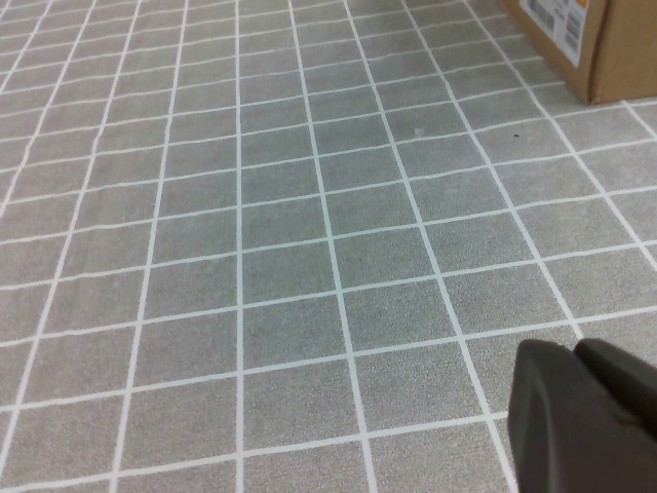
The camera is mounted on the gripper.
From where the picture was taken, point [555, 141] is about 363 millimetres away.
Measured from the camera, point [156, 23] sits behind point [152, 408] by 305 millimetres.
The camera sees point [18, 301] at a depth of 315 millimetres.
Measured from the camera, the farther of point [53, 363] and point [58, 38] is point [58, 38].
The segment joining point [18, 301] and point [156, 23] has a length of 341 millimetres.
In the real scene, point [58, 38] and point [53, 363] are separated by 390 millimetres, point to point.
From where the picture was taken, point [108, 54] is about 524 millimetres away.
